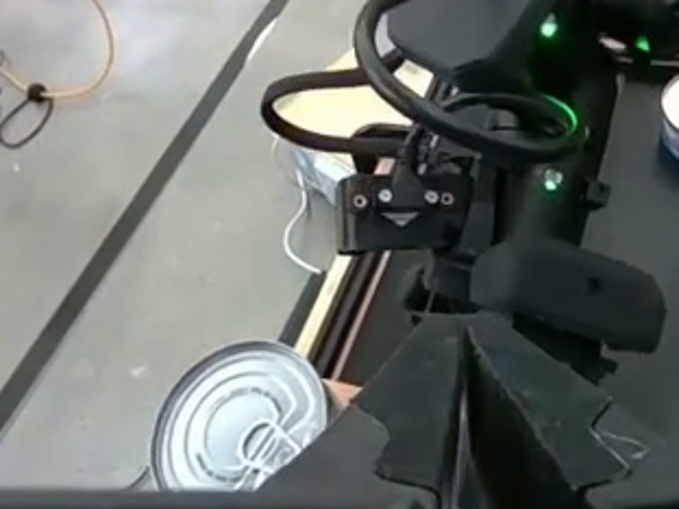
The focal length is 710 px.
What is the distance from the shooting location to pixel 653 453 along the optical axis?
0.06 m

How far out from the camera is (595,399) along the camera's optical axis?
0.242ft

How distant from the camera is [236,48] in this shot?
2204 millimetres

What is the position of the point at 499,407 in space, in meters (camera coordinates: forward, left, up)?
(0.079, -0.018, -0.017)

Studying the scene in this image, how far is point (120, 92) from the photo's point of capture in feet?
7.32

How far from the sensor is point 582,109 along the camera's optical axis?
0.942ft

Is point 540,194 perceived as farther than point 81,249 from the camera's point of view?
No

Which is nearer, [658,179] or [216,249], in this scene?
[658,179]

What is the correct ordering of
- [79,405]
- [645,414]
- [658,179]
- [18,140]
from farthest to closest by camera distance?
1. [18,140]
2. [79,405]
3. [658,179]
4. [645,414]

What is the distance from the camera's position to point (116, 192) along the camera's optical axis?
1992mm

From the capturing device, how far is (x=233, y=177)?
6.251ft

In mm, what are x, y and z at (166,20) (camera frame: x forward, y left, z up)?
(2376, 577, 787)

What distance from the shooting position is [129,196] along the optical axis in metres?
1.97

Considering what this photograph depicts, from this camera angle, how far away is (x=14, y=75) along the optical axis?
2.43 meters

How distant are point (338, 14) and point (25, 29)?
1.19 meters

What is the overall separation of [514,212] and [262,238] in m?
1.51

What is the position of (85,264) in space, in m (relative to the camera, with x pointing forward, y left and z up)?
(1.876, 0.650, -0.023)

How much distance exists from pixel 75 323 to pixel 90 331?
0.06m

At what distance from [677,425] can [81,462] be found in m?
1.37

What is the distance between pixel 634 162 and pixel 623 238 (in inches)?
3.27

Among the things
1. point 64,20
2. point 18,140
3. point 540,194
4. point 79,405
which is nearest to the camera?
point 540,194

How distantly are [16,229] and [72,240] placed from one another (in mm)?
204

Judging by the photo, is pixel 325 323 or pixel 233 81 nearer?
pixel 325 323
